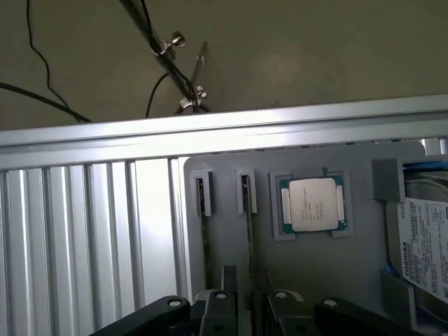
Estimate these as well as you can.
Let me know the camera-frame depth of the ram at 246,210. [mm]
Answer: Depth: 222 mm.
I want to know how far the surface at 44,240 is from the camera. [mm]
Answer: The surface at 44,240 sits about 246 mm away.
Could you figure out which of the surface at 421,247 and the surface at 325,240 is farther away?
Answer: The surface at 325,240 is further away.
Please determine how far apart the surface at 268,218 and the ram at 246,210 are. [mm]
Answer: Best guess: 27 mm.
